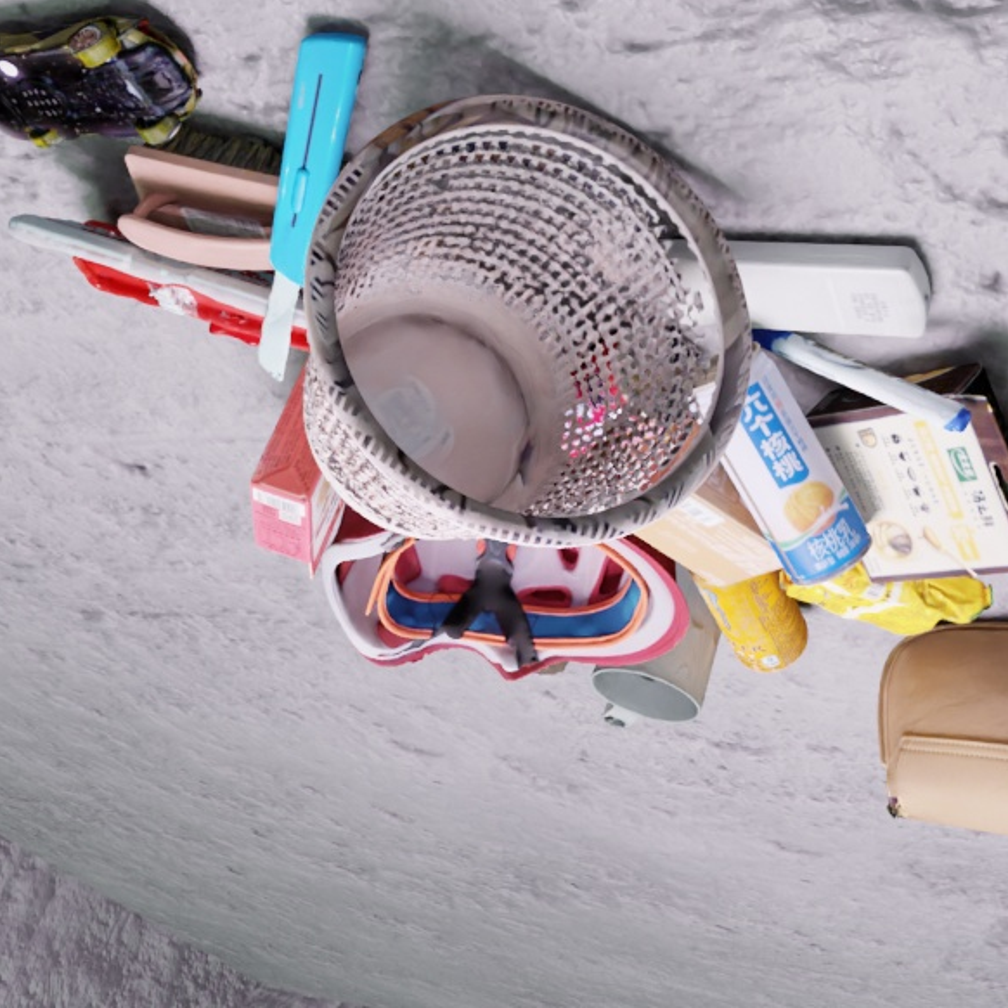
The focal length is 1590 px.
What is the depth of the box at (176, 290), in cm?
97.2
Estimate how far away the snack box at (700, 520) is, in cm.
96.6
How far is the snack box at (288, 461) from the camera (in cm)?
110.2
